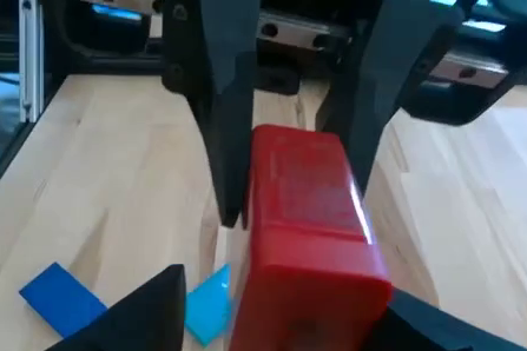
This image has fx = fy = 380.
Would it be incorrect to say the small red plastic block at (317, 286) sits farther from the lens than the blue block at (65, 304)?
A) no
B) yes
B) yes

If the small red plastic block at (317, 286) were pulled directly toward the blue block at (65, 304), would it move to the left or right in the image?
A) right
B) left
B) left

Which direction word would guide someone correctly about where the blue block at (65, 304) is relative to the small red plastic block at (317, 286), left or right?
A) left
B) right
A) left

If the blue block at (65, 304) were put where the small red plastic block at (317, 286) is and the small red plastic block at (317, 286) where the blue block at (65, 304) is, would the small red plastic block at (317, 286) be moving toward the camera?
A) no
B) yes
A) no

